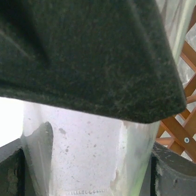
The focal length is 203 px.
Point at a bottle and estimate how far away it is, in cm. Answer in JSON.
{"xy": [89, 160], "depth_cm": 8.5}
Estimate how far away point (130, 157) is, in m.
0.090
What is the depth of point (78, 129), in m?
0.078
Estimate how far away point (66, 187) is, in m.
0.090
